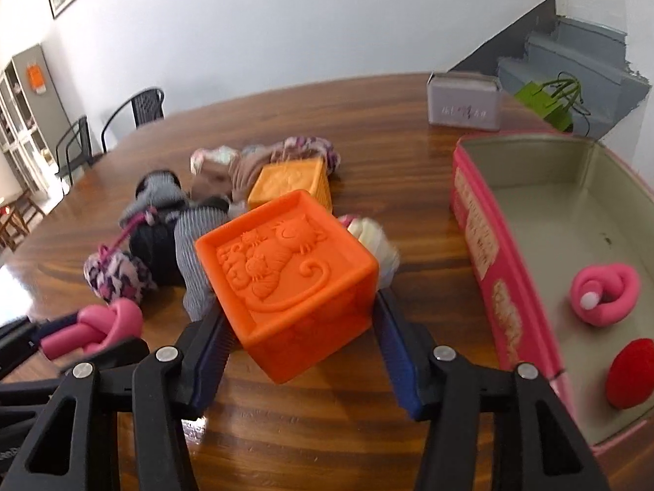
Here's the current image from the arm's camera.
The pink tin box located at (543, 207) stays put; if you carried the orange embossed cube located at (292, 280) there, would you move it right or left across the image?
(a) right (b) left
a

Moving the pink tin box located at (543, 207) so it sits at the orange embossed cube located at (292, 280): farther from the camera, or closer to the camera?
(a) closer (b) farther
a

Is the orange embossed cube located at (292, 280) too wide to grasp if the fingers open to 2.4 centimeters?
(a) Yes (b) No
a

